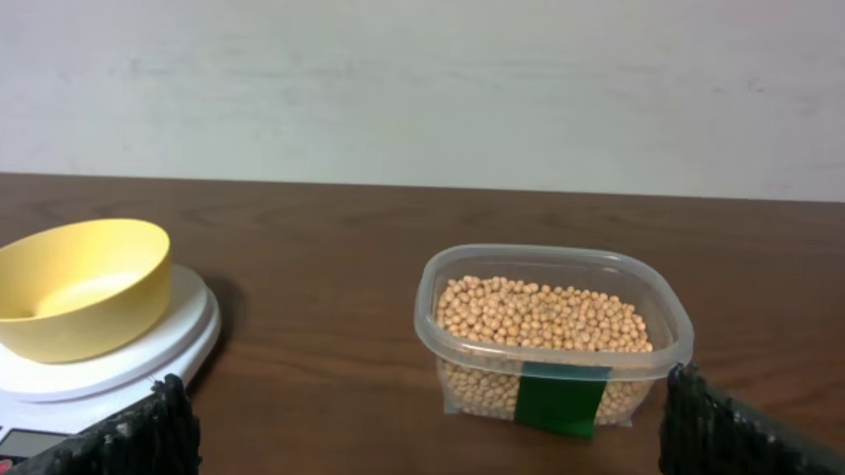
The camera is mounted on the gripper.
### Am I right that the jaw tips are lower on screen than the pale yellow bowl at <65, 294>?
yes

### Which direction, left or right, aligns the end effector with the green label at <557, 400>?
right

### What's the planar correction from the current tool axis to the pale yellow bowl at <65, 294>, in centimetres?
left: 25.7, down: 9.2

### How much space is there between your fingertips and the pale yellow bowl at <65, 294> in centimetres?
35.1

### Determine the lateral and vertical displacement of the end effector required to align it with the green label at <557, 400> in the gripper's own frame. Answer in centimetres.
right: 7.9, down: 11.5

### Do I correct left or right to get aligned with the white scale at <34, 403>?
left

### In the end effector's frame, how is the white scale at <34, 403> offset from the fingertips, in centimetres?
left: 23.7, down: 12.7, forward: 14.8

